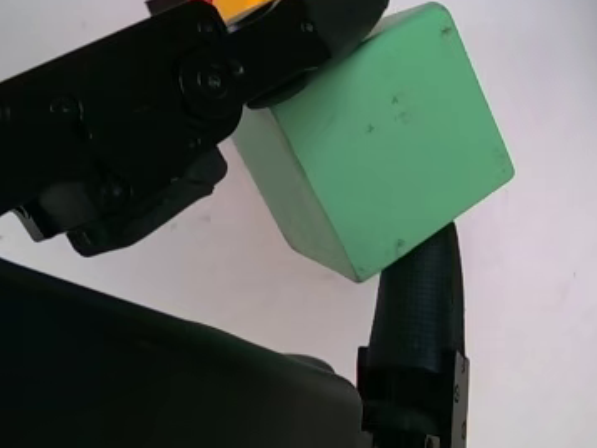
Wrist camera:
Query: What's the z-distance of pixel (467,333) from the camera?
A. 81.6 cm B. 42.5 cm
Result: B
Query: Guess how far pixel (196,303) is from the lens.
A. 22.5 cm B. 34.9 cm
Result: B
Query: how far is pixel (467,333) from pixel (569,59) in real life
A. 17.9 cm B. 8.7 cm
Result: A
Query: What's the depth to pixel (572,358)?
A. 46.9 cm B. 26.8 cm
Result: A
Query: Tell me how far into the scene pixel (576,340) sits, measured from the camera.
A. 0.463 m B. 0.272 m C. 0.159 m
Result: A
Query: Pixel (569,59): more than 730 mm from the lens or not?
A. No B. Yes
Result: A
